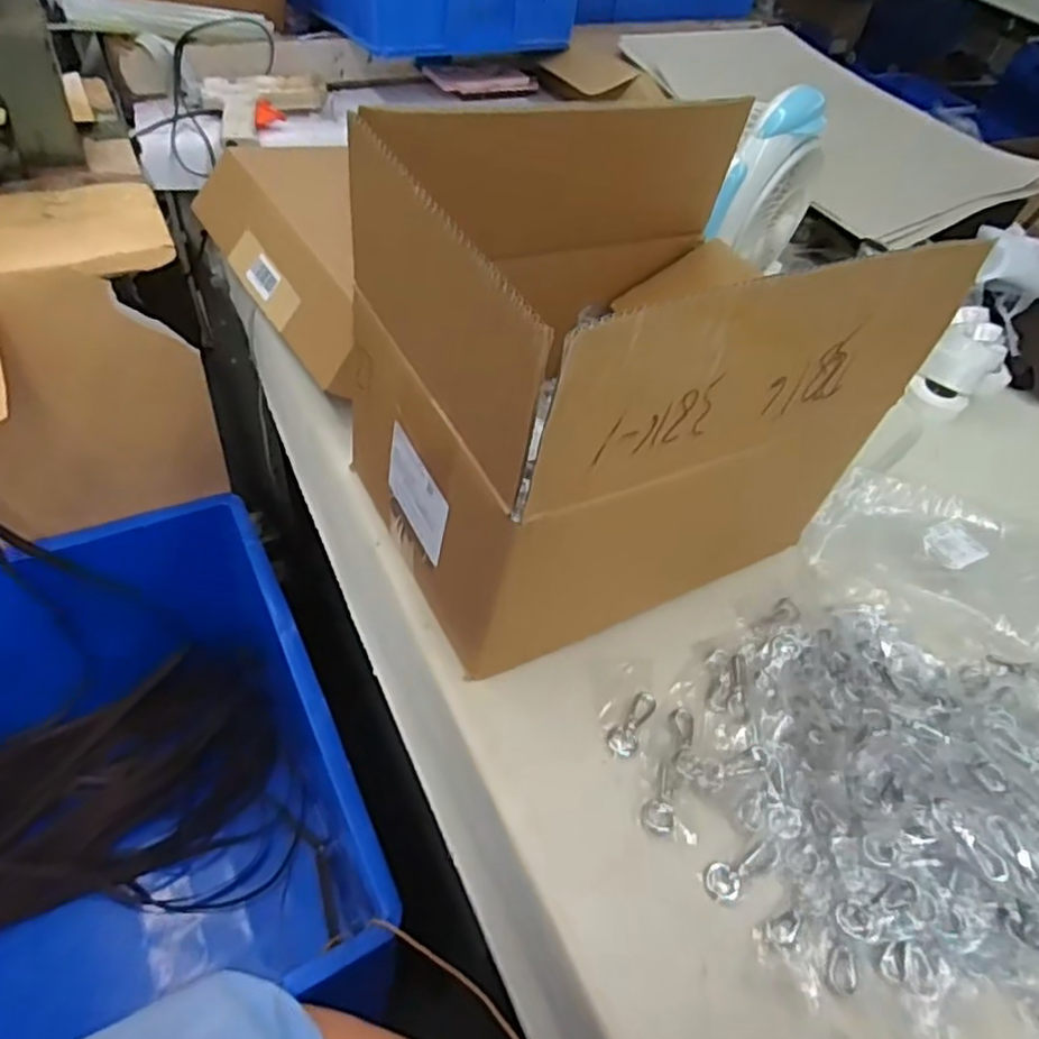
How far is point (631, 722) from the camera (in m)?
0.552
